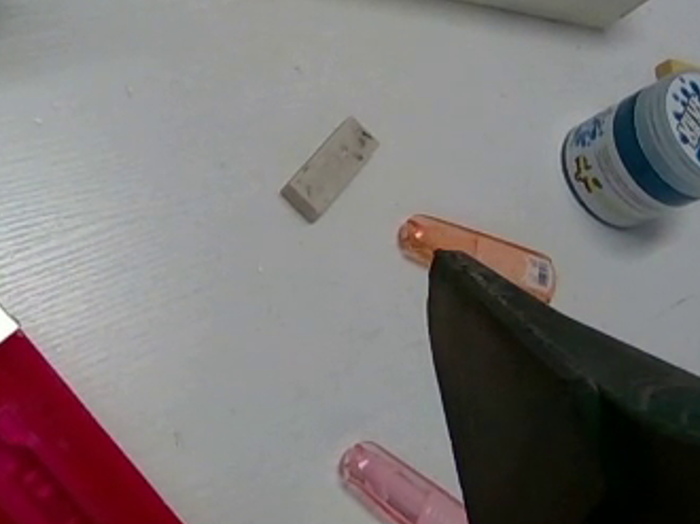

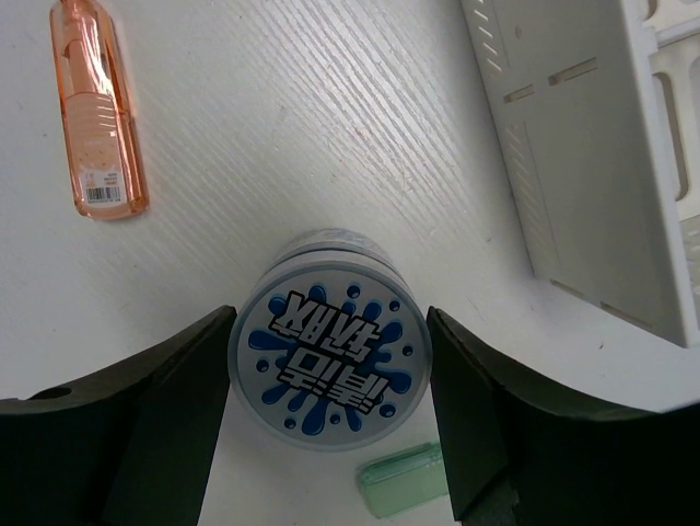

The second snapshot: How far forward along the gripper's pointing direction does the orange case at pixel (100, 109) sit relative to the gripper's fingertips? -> Approximately 2.8 inches.
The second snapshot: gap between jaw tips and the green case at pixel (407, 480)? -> It measures 4.5 inches.
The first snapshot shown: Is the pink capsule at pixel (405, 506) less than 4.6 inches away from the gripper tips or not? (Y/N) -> N
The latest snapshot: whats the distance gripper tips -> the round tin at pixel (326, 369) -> The gap is 0.8 inches.
